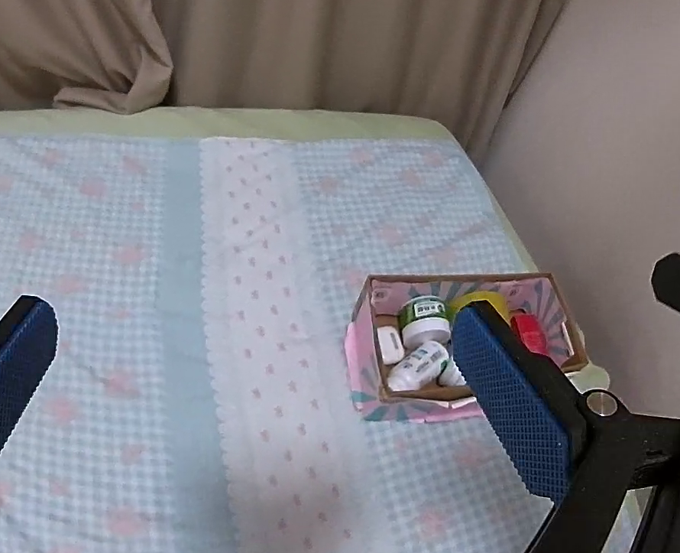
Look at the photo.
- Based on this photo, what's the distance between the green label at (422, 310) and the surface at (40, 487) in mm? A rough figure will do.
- approximately 532 mm
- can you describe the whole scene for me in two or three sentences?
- a bed with a pale blue checked and floral cover sits in front of brown curtains, with a plain wall on the right. an open pink cardboard box holding bottles, a jar and other small items rests on the bed. black gripper fingers with blue textured pads reach in from the left and right edges.
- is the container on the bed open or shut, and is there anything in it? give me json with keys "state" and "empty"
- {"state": "open", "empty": false}
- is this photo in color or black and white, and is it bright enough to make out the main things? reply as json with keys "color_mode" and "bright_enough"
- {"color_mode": "color", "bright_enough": true}
